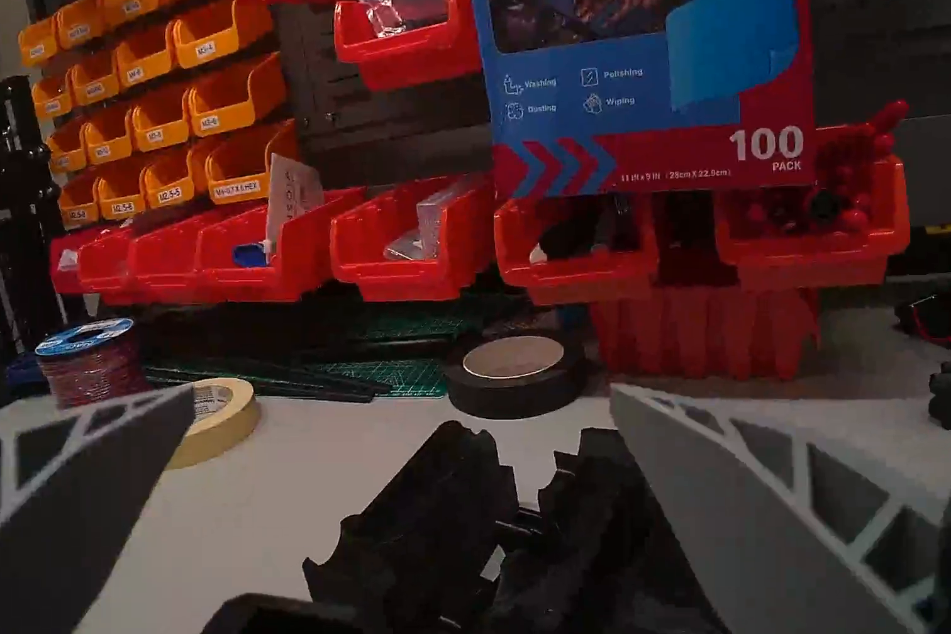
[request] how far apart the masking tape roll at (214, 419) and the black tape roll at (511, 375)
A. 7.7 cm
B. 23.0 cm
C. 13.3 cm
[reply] B
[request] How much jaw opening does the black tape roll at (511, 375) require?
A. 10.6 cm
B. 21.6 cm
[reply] A
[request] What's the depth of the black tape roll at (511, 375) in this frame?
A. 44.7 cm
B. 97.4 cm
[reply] A
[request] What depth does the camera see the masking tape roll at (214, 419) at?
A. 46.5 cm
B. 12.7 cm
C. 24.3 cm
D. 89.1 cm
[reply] A
